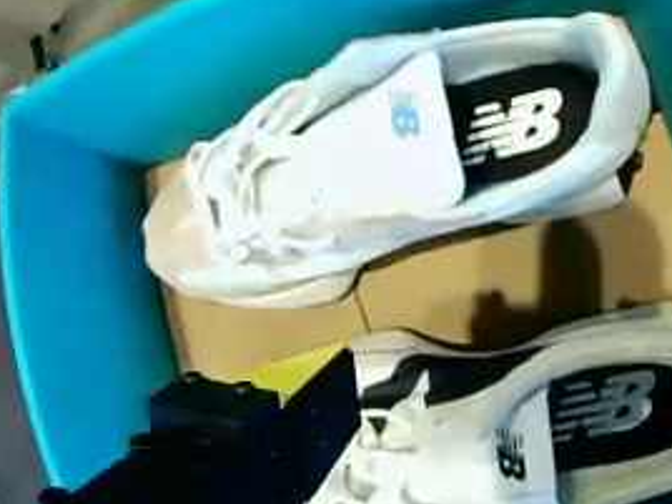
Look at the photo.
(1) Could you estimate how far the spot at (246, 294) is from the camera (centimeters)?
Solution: 29.2 centimeters
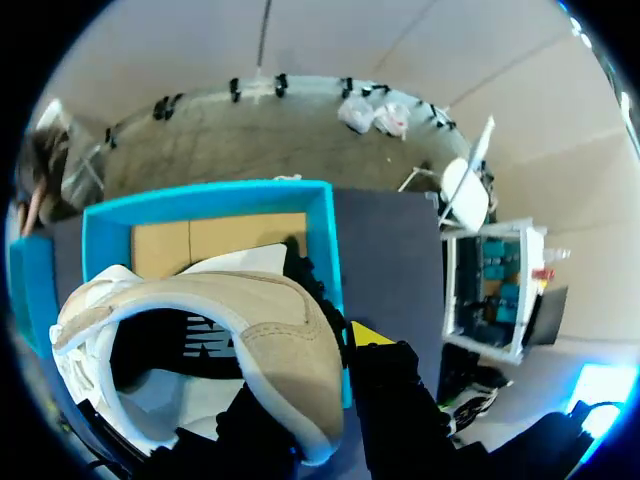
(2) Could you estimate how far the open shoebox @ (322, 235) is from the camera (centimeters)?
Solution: 26.5 centimeters
